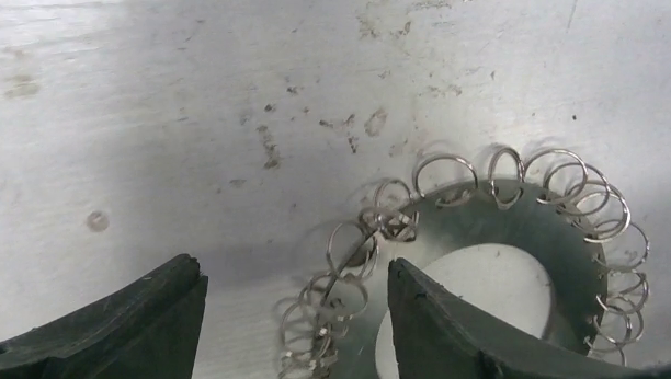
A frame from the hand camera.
From where the picture was taken, the spot at (611,228) is about twenty-two centimetres away.
In this image, the depth of the spot at (349,283) is roughly nineteen centimetres.
Depth comparison of the spot at (76,2) and the spot at (485,321): the farther is the spot at (76,2).
The spot at (126,366) lies at roughly nine centimetres from the camera.
Between the spot at (304,226) and the spot at (429,363), the one that comes first in depth is the spot at (429,363).
The distance of the spot at (349,283) from the spot at (611,228) is about twelve centimetres.
